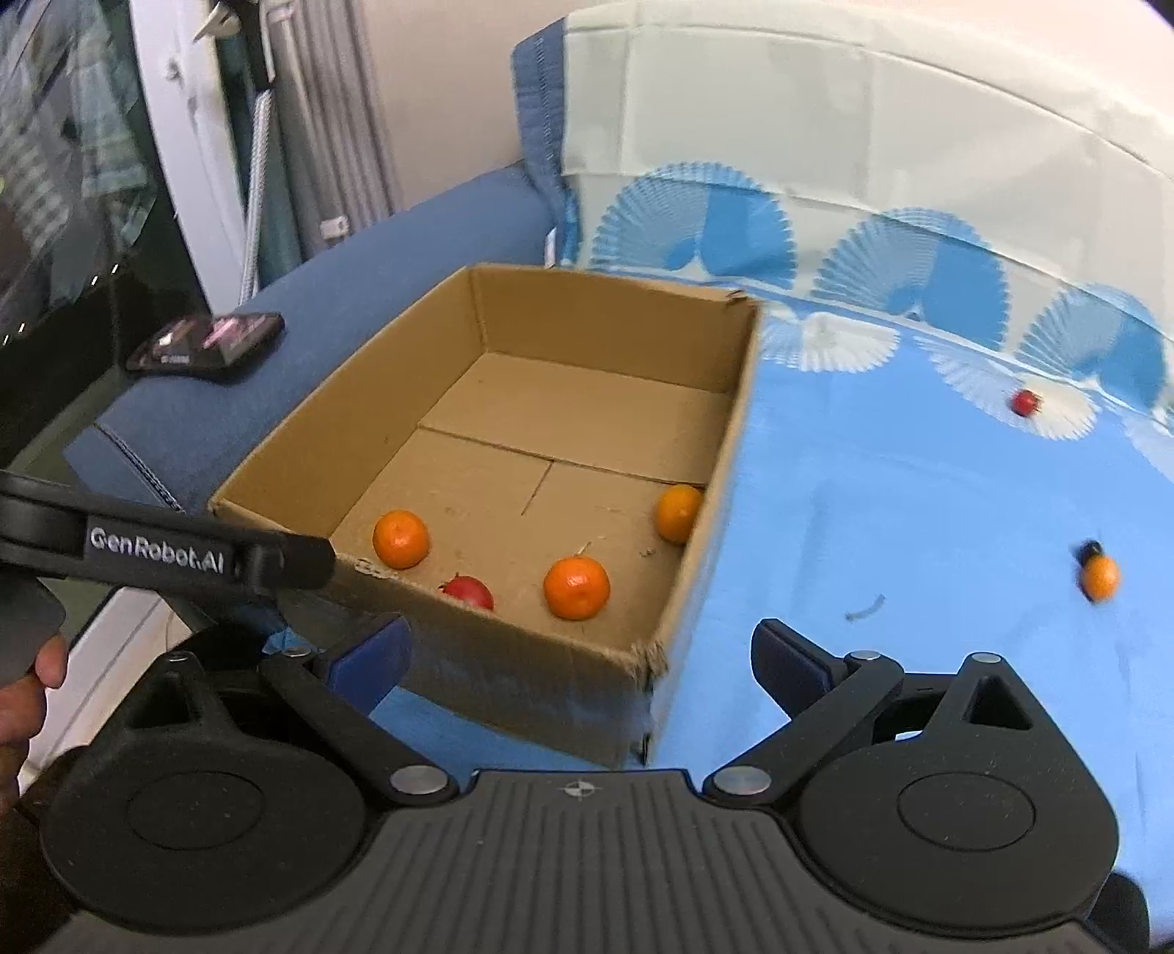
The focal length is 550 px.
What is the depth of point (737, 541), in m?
0.412
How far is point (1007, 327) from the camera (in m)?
0.528
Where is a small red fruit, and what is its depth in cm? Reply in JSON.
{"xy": [1025, 402], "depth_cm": 46.8}
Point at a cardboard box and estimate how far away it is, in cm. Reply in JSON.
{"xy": [527, 409], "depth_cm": 49.3}
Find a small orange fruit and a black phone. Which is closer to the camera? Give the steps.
Small orange fruit: pixel (577, 588), depth ~ 31.6 cm
Black phone: pixel (202, 346), depth ~ 35.3 cm
Depths: 31.6 < 35.3
Closer: small orange fruit
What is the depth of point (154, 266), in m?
1.058
